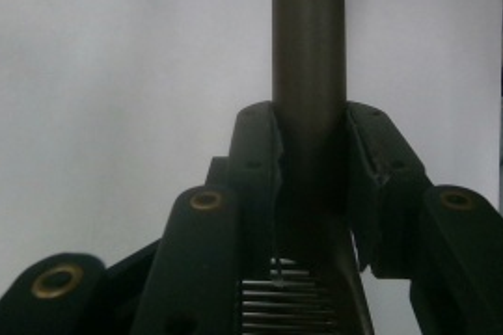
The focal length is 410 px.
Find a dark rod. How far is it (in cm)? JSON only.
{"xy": [310, 60], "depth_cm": 8.0}
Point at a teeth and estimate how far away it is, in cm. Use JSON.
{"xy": [287, 308], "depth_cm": 8.2}
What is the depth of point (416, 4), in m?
0.238
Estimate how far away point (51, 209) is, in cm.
17.3
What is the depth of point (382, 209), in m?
0.074
